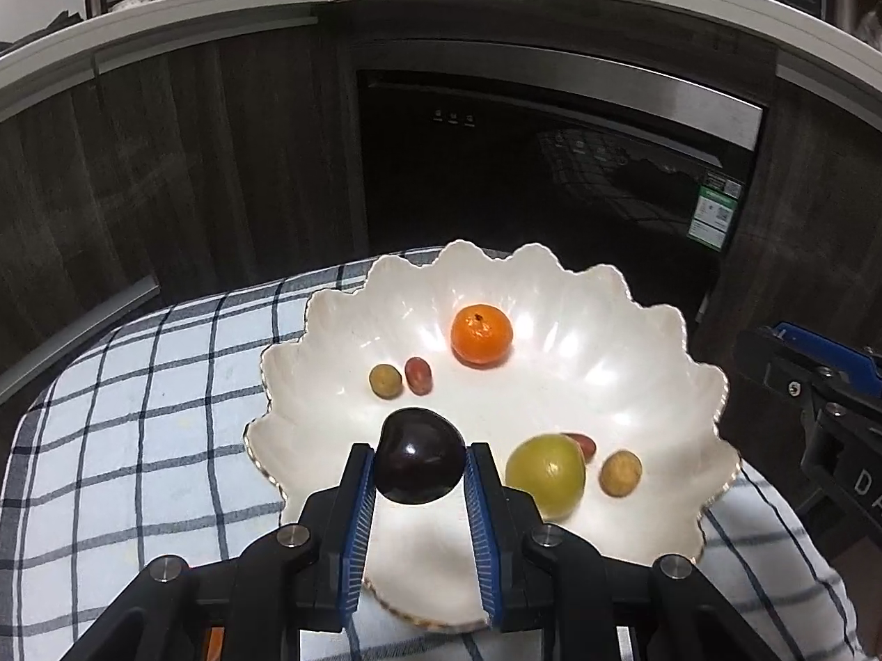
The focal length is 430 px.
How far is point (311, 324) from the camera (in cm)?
28.5
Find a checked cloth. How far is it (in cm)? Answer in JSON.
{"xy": [128, 465], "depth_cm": 25.7}
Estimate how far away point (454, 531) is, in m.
0.23
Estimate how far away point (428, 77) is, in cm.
52.5
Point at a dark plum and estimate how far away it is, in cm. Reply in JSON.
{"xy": [422, 450], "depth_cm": 11.2}
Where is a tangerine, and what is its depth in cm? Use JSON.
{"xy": [479, 328], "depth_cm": 30.6}
